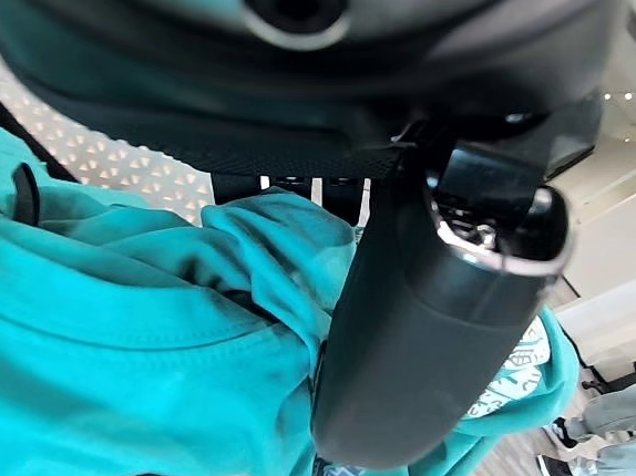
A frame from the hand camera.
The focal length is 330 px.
Pixel (123,453) has a depth from the camera of 9.1 cm.
Pixel (521,290) appears at a camera distance of 5.8 cm.
The depth of pixel (131,314) is 9.2 cm.
